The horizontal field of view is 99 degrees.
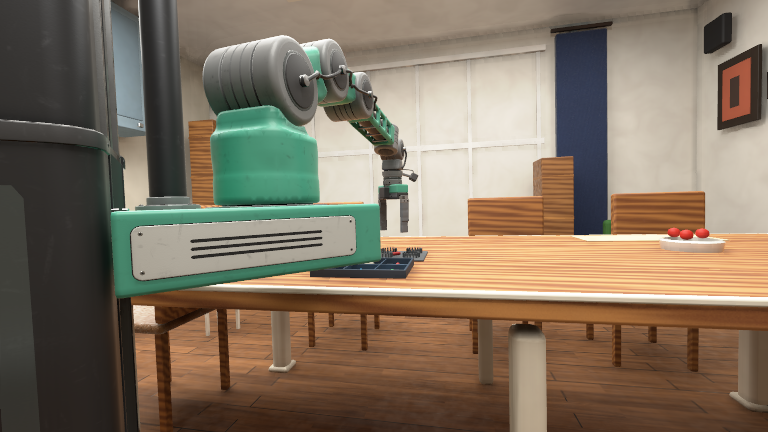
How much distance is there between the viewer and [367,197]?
4366mm

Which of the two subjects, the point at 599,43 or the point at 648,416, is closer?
the point at 648,416

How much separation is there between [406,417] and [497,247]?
0.844 metres

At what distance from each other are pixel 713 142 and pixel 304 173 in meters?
4.588

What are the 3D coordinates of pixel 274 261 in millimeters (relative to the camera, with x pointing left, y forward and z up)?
(123, 372, -51)

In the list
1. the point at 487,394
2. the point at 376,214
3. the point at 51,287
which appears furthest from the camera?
the point at 487,394

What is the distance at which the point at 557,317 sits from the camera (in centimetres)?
64.3

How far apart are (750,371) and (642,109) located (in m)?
3.208

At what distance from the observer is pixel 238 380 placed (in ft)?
5.865

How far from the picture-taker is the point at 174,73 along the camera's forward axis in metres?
0.521

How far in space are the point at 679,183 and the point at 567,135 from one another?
51.78 inches

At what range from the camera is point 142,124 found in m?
3.207

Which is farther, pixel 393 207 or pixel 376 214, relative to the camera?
pixel 393 207

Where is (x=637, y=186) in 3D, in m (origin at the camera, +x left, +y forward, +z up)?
(-2.862, 3.726, 0.333)

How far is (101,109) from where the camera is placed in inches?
13.08

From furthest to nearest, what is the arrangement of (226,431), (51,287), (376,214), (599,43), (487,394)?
(599,43), (487,394), (226,431), (376,214), (51,287)

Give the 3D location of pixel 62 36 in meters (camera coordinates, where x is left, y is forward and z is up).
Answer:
(0.275, 0.282, 0.154)

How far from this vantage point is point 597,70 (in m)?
3.632

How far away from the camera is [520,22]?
373.0cm

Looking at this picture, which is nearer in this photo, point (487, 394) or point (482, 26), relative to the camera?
point (487, 394)

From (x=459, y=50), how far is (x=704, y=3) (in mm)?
2498

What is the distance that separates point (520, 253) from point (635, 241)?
0.594 m

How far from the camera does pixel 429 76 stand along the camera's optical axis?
413.6 centimetres
